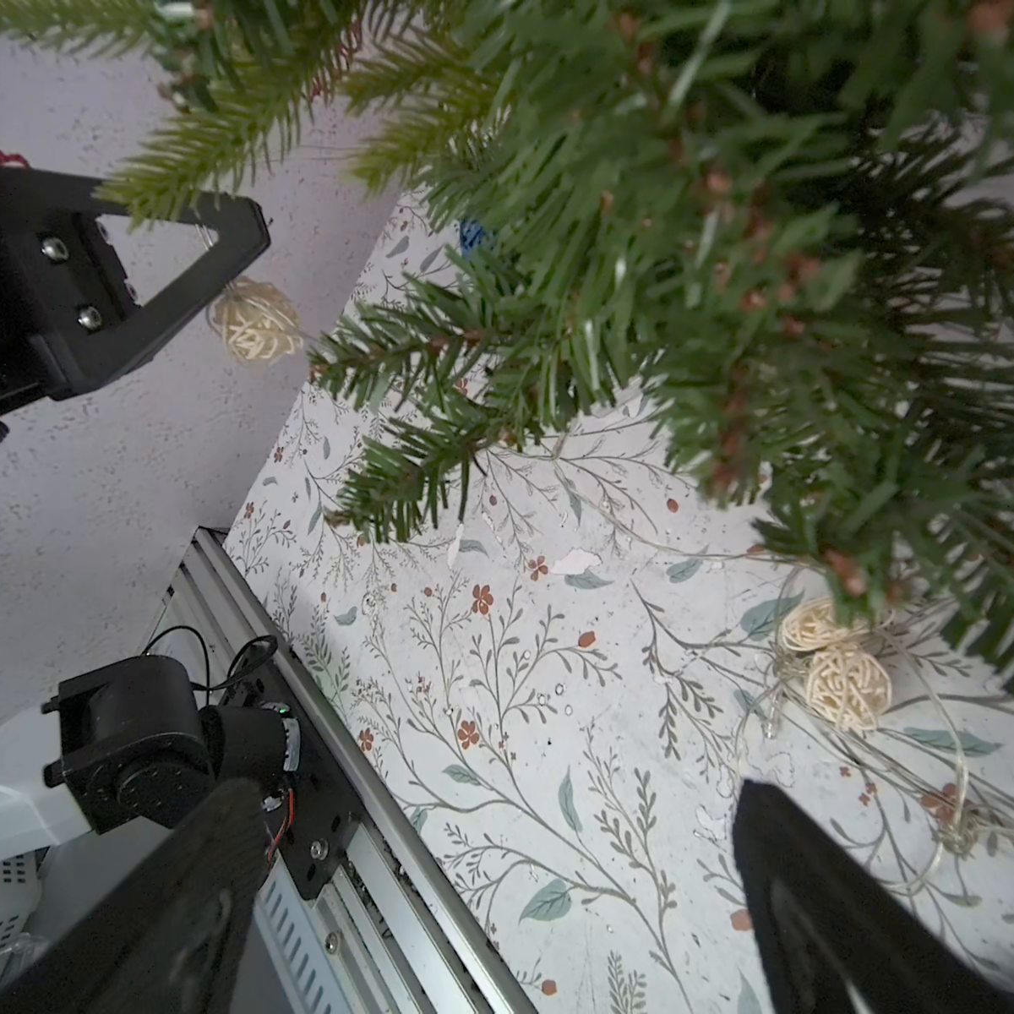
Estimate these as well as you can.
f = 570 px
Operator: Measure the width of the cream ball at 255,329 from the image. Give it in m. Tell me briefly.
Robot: Side to side, the width of the cream ball at 255,329 is about 0.03 meters.
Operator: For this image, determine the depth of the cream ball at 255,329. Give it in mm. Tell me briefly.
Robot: The z-distance from the camera to the cream ball at 255,329 is 208 millimeters.
